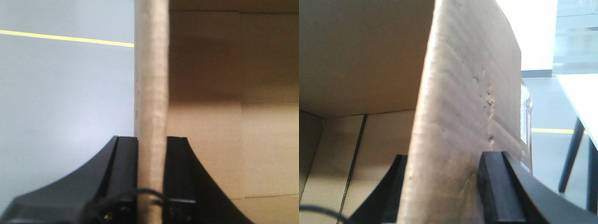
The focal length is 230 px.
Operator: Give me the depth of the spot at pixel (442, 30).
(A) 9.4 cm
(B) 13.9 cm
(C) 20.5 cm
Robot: (A)
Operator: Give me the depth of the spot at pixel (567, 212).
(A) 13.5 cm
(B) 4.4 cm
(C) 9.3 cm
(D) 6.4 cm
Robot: (D)
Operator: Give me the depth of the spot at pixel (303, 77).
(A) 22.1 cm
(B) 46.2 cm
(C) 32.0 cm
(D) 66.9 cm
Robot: (C)
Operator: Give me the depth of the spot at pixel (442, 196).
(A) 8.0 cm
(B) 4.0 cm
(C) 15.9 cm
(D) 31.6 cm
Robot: (A)
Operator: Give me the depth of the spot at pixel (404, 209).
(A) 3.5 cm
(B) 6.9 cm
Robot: (B)
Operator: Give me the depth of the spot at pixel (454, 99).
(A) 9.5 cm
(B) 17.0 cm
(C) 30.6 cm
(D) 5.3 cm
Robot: (A)
